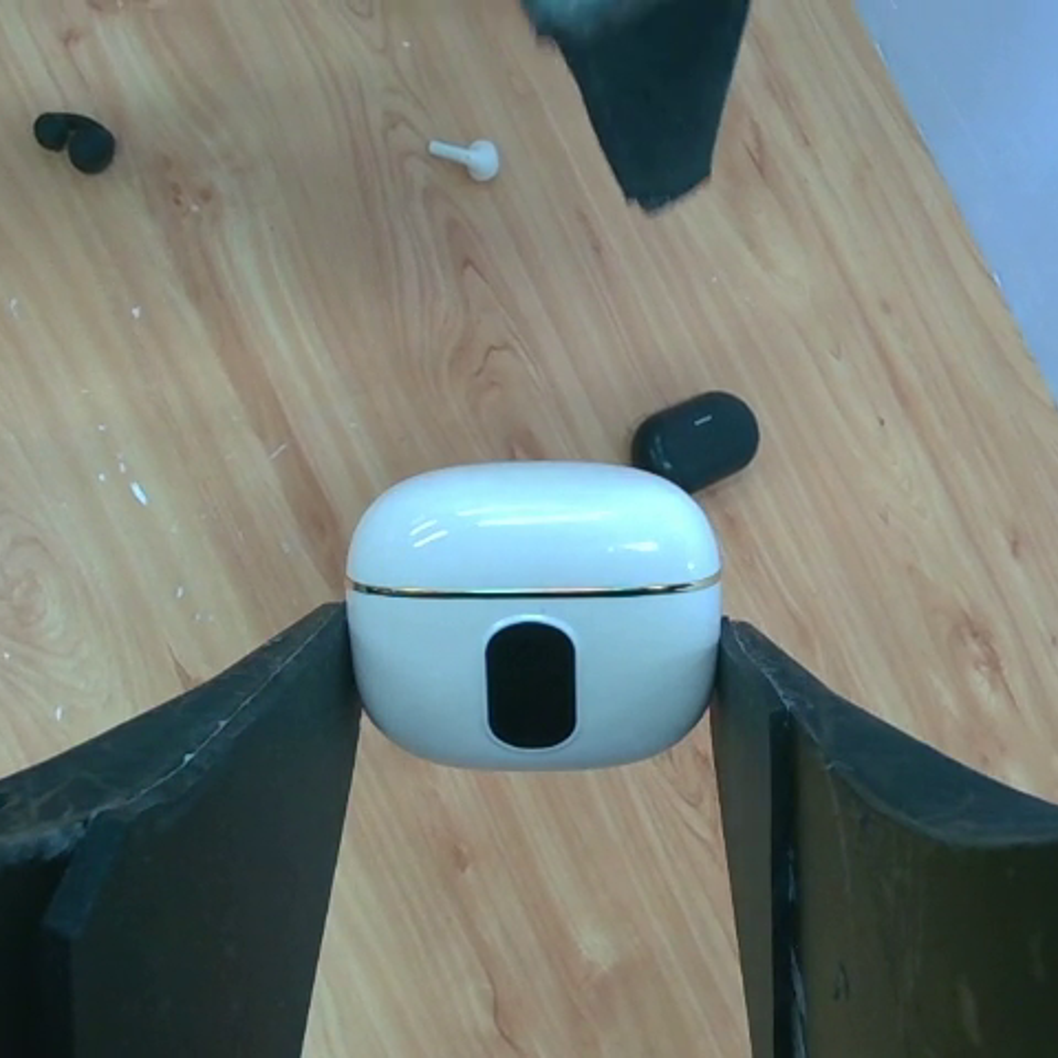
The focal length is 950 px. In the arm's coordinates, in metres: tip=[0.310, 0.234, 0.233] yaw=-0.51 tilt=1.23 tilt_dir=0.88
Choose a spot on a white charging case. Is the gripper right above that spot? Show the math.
White charging case: pixel (534, 541)
Going straight down, the gripper lands at: (534, 637)
Error right in the picture ≈ -0.010 m
Error up in the picture ≈ 0.008 m
Picture right, in the arm's axes = (cos(yaw), sin(yaw)) = (cos(-0.51), sin(-0.51)) = (0.873, -0.488)
Picture up, in the arm's axes = (-sin(yaw), cos(yaw)) = (0.488, 0.873)
Move = error right * picture right + error up * picture up = -0.010 * (0.873, -0.488) + 0.008 * (0.488, 0.873) = (-0.005, 0.012) m
Target = tip + move = (0.310, 0.234) + (-0.005, 0.012) = (0.305, 0.246) m
Distance to move = sqrt((-0.005)^2 + 0.012^2) = 0.013 m
Lined up (within 0.02 m)? 0.013 < 0.02, so yes
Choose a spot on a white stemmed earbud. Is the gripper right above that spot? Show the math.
White stemmed earbud: pixel (468, 159)
Going straight down, the gripper lands at: (534, 637)
Error right in the picture ≈ 0.054 m (measured in the arm's xy plane; from this camera angle, the point appears left of the landing spot)
Error up in the picture ≈ 0.254 m
Picture right, in the arm's axes = (cos(yaw), sin(yaw)) = (cos(-0.51), sin(-0.51)) = (0.873, -0.488)
Picture up, in the arm's axes = (-sin(yaw), cos(yaw)) = (0.488, 0.873)
Move = error right * picture right + error up * picture up = 0.054 * (0.873, -0.488) + 0.254 * (0.488, 0.873) = (0.171, 0.195) m
Target = tip + move = (0.310, 0.234) + (0.171, 0.195) = (0.481, 0.429) m
Distance to move = sqrt(0.171^2 + 0.195^2) = 0.259 m
Lined up (within 0.02 m)? 0.259 >= 0.02, so no
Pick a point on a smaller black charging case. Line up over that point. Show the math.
Smaller black charging case: pixel (695, 439)
Going straight down, the gripper lands at: (534, 637)
Error right in the picture ≈ 0.159 m
Error up in the picture ≈ 0.135 m
Picture right, in the arm's axes = (cos(yaw), sin(yaw)) = (cos(-0.51), sin(-0.51)) = (0.873, -0.488)
Picture up, in the arm's axes = (-sin(yaw), cos(yaw)) = (0.488, 0.873)
Move = error right * picture right + error up * picture up = 0.159 * (0.873, -0.488) + 0.135 * (0.488, 0.873) = (0.205, 0.040) m
Target = tip + move = (0.310, 0.234) + (0.205, 0.040) = (0.515, 0.274) m
Distance to move = sqrt(0.205^2 + 0.040^2) = 0.209 m
Already lined up (within 0.02 m)? 0.209 >= 0.02, so no
